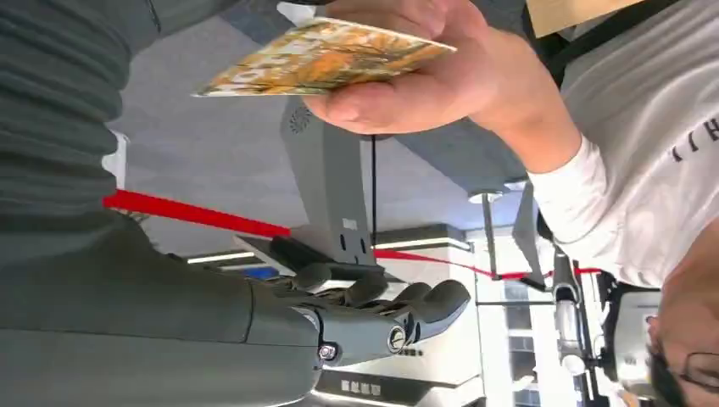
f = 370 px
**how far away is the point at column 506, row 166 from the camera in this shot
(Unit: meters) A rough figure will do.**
2.93

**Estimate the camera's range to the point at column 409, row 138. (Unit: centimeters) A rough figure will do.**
246

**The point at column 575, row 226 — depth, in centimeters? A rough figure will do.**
57

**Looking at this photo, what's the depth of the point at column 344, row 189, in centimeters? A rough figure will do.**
113

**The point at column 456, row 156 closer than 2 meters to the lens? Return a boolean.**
False

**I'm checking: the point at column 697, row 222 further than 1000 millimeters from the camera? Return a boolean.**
False

